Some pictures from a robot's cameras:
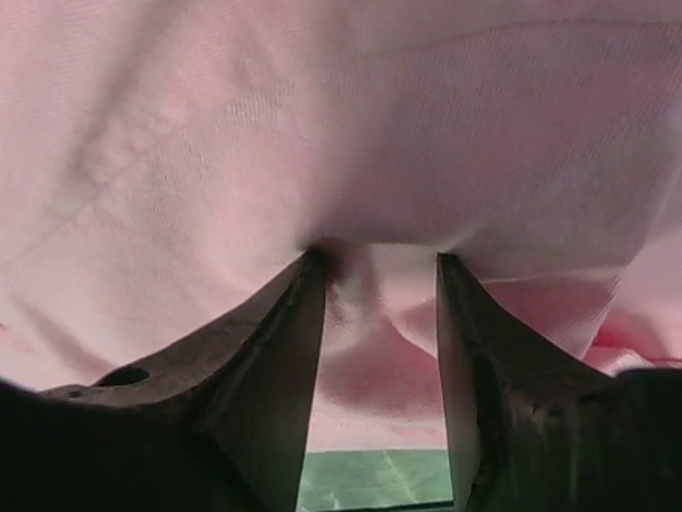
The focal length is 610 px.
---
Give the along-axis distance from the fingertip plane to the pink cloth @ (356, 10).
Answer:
Approximately 0.5cm.
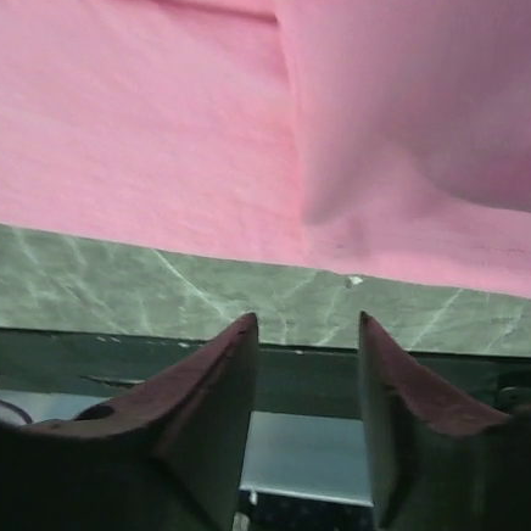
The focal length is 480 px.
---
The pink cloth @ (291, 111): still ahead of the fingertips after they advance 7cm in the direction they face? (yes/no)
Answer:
No.
